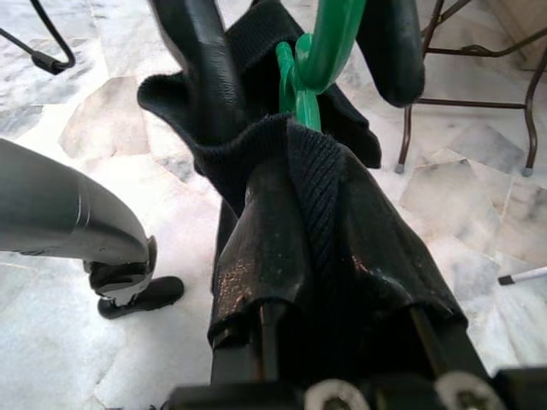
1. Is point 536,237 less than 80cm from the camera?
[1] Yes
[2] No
[2]
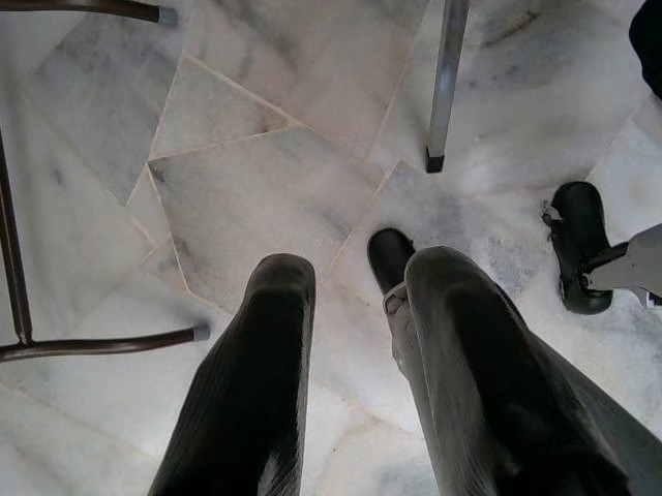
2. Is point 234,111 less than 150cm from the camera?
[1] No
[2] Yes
[2]
